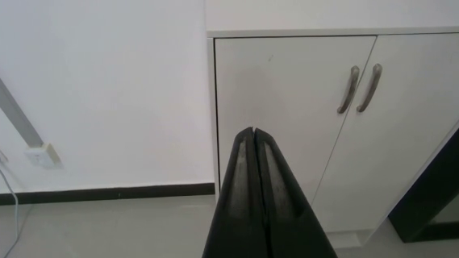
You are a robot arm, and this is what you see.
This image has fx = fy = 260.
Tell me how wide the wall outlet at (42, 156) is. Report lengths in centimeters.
about 8.7 cm
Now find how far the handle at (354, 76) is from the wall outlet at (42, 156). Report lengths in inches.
about 38.3 in
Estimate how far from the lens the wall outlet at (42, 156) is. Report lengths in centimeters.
about 89.2 cm
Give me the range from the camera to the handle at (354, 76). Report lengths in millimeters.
about 449 mm
